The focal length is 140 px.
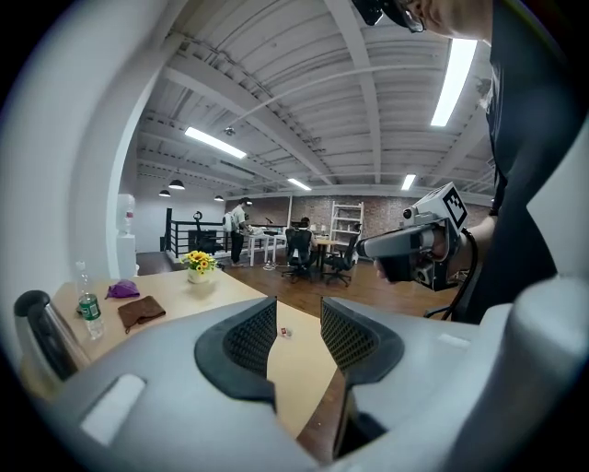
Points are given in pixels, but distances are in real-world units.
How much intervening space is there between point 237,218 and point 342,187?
3874 mm

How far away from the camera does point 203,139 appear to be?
5.798ft

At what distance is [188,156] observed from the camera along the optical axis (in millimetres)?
3291

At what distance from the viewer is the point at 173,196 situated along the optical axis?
423.5 cm

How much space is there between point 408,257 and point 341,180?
541.1cm

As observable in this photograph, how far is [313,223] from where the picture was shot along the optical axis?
17.643 feet

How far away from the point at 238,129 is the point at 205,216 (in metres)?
4.292

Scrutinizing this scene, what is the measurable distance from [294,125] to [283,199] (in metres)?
3.291

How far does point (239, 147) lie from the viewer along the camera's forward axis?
10.349 feet

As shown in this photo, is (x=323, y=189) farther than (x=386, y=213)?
Yes

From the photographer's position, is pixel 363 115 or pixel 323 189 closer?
pixel 363 115

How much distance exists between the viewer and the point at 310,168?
359.7cm

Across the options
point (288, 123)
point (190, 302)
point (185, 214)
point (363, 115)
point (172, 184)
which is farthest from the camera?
point (185, 214)

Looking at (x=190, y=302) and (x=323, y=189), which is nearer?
(x=190, y=302)

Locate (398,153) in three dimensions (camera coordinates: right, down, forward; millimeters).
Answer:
(2413, -1873, 2599)

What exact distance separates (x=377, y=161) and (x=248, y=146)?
3.172 metres

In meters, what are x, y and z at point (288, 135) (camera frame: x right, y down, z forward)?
(-0.167, -1.895, 2.380)

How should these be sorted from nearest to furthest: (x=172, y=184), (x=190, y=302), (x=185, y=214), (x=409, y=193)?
(x=190, y=302) < (x=172, y=184) < (x=409, y=193) < (x=185, y=214)

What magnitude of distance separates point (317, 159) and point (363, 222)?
2.792m

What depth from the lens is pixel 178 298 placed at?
0.477 m

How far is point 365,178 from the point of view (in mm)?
4401

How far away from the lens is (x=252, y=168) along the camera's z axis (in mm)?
4086

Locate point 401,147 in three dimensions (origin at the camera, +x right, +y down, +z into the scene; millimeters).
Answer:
(2290, -1873, 2334)
